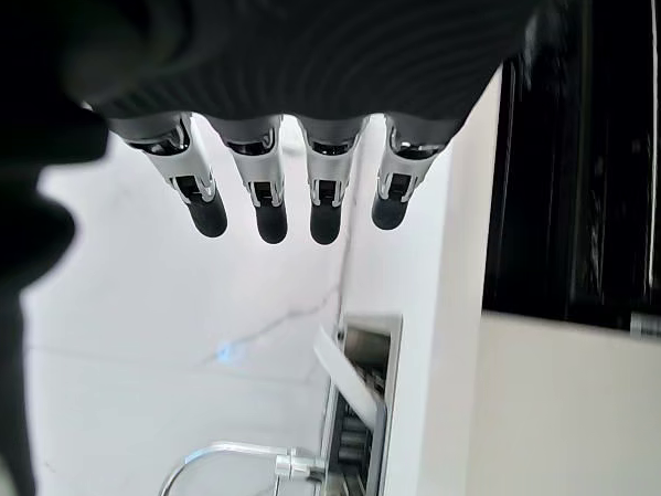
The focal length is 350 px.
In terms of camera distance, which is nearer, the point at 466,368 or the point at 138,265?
the point at 466,368

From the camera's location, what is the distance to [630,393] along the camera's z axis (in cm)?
33.8

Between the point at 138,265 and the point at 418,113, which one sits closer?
the point at 418,113

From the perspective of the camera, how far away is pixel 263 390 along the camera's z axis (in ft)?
2.260

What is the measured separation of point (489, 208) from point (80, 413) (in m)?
0.741

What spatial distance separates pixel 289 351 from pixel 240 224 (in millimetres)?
281

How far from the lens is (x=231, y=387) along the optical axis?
67.4 centimetres

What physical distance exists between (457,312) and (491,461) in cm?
14.3

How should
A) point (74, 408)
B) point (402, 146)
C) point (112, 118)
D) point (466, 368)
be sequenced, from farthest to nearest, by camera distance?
point (74, 408), point (466, 368), point (402, 146), point (112, 118)

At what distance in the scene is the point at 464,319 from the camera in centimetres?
28.5

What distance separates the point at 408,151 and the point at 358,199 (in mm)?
652

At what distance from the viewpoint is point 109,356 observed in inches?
24.59

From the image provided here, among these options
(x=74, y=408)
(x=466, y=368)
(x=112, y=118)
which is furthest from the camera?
(x=74, y=408)

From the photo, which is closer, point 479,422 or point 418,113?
point 418,113

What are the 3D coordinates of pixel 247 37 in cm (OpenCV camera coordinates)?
(-1.1, -2.7, 4.6)

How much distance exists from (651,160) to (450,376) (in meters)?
0.293

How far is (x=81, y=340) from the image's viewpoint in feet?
2.022

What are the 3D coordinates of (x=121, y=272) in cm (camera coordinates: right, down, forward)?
(-39.7, 4.6, 64.5)

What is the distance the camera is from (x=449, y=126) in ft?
0.250

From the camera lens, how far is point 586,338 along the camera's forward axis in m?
0.335

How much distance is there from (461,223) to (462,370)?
0.386ft

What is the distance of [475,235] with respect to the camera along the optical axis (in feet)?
0.948

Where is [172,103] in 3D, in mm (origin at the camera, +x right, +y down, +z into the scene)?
(-25, -23, 56)
